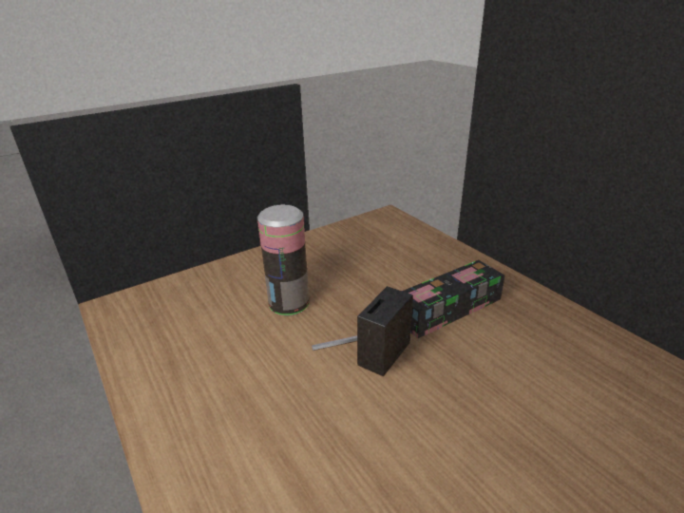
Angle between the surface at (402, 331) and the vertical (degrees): 0°
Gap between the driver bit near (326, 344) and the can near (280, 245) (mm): 63 millimeters
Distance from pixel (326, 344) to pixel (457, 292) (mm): 169 millimeters
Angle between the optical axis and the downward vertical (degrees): 59°
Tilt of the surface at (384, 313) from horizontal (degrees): 0°
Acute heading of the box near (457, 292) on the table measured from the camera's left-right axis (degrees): 32°
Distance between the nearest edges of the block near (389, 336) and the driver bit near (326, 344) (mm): 6 millimeters
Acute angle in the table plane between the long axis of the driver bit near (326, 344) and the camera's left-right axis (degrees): 16°
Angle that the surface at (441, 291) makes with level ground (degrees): 0°
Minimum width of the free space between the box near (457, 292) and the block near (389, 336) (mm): 11 millimeters
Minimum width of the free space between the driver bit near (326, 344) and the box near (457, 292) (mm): 40 millimeters
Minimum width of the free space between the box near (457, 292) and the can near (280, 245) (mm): 111 millimeters
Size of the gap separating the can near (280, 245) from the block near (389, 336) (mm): 107 millimeters
